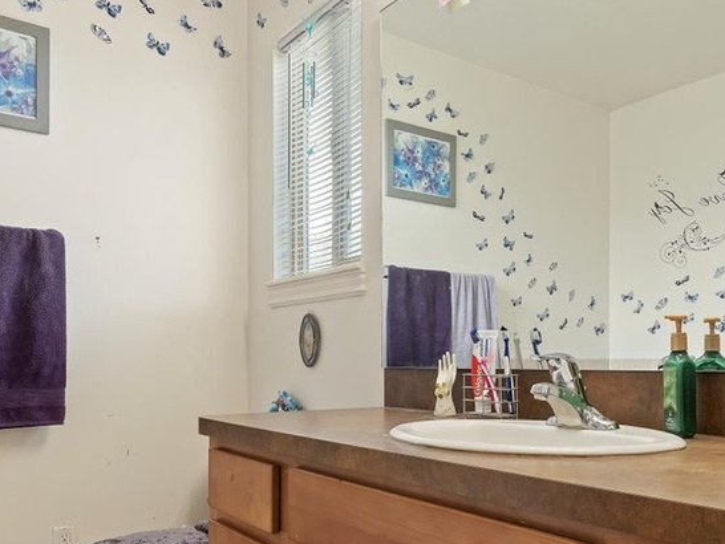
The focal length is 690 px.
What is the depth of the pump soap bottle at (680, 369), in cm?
118.5
